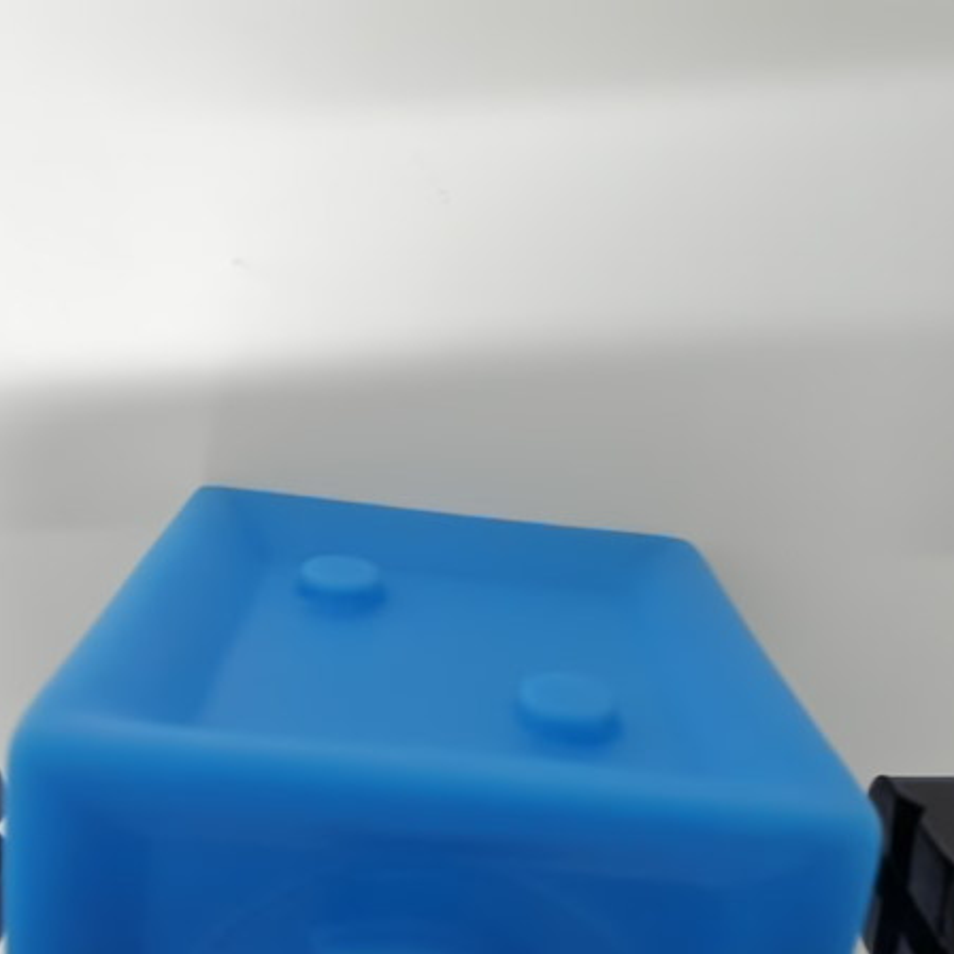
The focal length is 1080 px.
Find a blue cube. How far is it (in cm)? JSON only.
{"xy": [367, 765], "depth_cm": 6.7}
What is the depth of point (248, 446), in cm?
11.1
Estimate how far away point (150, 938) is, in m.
0.070
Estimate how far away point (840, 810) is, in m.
0.068
